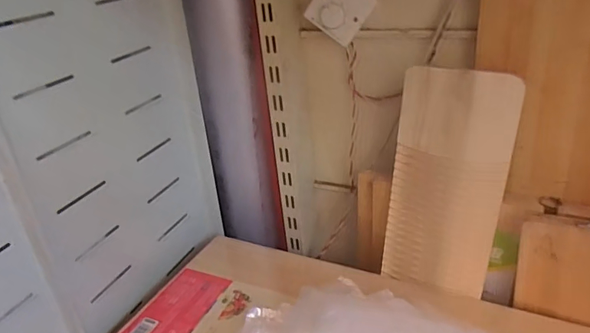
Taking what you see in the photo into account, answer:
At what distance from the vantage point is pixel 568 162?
642 millimetres

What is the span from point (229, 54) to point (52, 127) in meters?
0.340

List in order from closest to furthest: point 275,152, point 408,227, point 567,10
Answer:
point 567,10 < point 408,227 < point 275,152

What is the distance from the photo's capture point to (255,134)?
84.4cm

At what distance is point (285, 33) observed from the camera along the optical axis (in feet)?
2.422

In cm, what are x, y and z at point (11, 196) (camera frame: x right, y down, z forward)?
(-33.8, 3.6, 53.9)

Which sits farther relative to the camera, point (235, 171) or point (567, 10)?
point (235, 171)

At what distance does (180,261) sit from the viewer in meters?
0.851

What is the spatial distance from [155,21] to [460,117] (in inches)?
19.18

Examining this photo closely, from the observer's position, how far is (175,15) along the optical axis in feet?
2.451

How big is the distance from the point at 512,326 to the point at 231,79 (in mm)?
604

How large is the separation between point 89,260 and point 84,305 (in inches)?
2.64

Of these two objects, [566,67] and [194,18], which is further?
[194,18]

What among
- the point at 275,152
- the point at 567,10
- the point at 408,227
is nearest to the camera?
the point at 567,10

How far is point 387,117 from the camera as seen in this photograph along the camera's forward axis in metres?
0.782

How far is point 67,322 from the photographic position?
639mm

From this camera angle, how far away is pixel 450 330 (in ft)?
1.620

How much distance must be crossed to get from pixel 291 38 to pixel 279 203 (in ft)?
1.032

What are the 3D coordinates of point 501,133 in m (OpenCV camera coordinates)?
(0.279, -0.045, 0.611)

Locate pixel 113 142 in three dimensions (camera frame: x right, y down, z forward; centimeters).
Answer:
(-27.2, -3.6, 68.0)

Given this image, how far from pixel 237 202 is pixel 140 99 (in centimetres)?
31.4

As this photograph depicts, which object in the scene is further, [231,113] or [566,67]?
[231,113]

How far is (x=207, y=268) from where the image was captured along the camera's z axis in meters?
0.888
